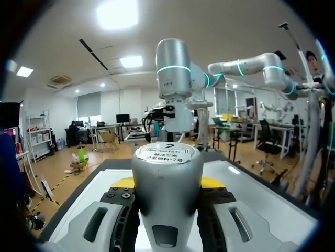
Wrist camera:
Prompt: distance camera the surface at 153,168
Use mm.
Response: 62 millimeters.

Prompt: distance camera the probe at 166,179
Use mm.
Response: 60 millimeters.

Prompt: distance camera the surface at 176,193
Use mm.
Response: 62 millimeters.

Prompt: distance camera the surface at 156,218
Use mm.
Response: 65 millimeters.

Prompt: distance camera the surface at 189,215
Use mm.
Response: 70 millimeters.

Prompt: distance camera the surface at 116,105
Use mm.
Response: 4564 millimeters.

